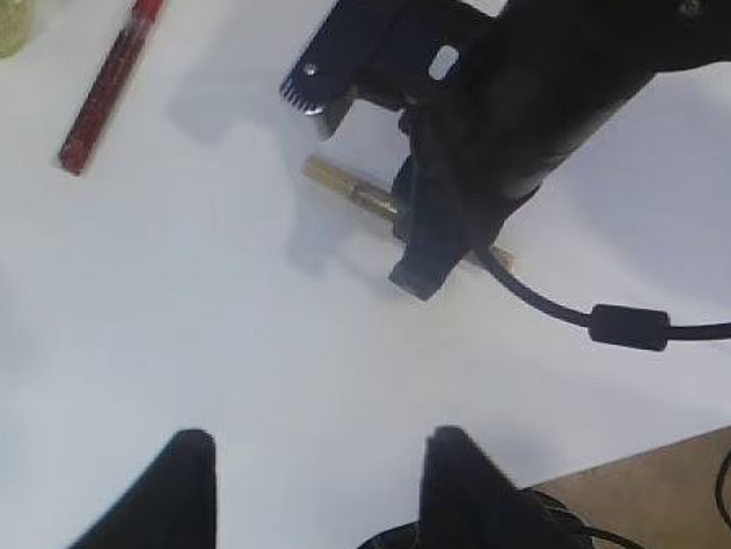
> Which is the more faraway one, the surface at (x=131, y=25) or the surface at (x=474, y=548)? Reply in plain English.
Comparing the surface at (x=131, y=25) with the surface at (x=474, y=548), the object at greater depth is the surface at (x=131, y=25).
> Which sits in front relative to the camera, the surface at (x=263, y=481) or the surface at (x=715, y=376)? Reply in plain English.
In the comparison between the surface at (x=263, y=481) and the surface at (x=715, y=376), the closer to the camera is the surface at (x=263, y=481).
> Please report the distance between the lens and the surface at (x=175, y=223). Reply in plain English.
The distance from the camera to the surface at (x=175, y=223) is 0.430 m.
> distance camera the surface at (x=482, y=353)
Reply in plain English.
In this image, the depth of the surface at (x=482, y=353) is roughly 0.456 m.
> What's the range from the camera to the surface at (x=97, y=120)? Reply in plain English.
The z-distance from the camera to the surface at (x=97, y=120) is 0.422 m.
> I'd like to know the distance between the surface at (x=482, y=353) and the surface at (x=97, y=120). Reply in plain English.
Measured point to point, the surface at (x=482, y=353) and the surface at (x=97, y=120) are 0.247 m apart.
